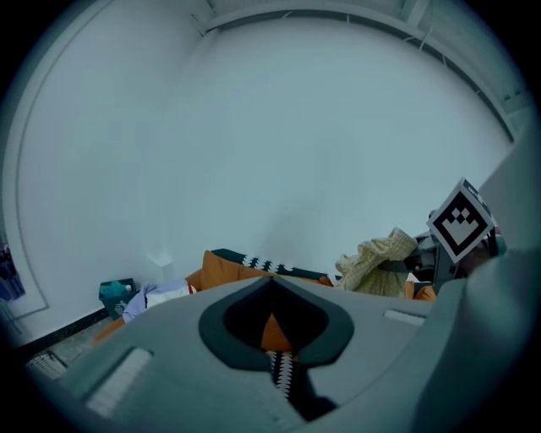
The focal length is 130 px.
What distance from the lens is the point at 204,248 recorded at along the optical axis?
71.7 cm

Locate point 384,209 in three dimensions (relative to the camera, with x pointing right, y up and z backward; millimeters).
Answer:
(545, 22, -488)

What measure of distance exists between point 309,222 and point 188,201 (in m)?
0.724

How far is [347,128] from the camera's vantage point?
49.8cm

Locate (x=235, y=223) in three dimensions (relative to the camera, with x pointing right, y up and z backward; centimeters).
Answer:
(-18.0, -5.1, -65.8)

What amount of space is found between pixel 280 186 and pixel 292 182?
0.063 meters

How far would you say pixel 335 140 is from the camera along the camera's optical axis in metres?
0.519

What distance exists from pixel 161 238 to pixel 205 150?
759 millimetres

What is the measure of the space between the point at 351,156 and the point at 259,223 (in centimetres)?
55.2

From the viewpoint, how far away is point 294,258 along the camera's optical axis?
0.599 meters

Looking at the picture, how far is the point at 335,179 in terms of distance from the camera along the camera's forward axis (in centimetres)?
53.5

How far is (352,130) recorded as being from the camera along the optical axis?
1.621ft

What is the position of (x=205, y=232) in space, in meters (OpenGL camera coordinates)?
(-0.378, -0.113, -0.706)

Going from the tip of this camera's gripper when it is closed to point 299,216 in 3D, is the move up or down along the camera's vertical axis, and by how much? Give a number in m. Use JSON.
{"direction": "up", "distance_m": 0.040}

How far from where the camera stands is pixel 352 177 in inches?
20.31

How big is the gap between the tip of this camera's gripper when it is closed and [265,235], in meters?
0.518

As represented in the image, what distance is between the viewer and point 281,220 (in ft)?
1.975

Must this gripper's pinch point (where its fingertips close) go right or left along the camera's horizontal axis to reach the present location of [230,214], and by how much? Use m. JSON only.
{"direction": "left", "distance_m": 0.216}

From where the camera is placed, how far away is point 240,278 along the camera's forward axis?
0.482 meters

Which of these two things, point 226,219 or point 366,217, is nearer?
point 366,217

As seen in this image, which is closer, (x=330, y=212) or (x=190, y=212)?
(x=330, y=212)

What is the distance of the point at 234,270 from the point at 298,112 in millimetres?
811

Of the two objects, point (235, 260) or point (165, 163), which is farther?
point (165, 163)

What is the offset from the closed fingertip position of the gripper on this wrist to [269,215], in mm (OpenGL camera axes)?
(-10, 47, -504)

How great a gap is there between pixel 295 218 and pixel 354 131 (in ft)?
1.727
